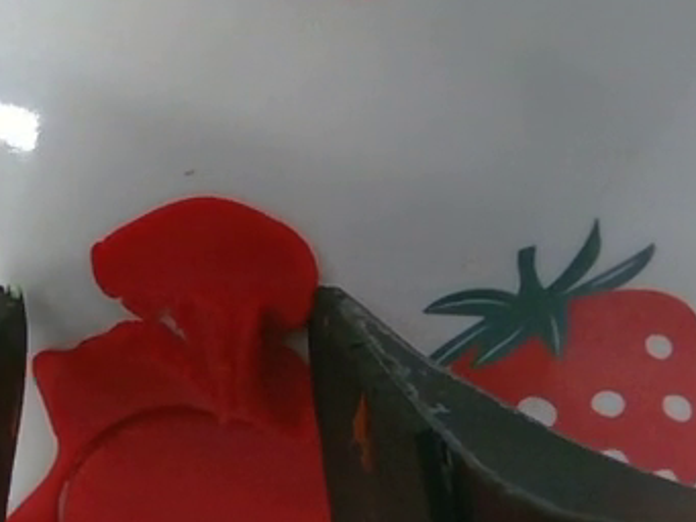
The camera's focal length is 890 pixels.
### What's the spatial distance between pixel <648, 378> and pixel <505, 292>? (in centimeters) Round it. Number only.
3

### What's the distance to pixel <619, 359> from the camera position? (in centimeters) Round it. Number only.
16

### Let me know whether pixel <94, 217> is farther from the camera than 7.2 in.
no

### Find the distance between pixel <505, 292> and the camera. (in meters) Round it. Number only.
0.15

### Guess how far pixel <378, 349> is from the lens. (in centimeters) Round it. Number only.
12

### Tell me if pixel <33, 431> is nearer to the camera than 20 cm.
yes

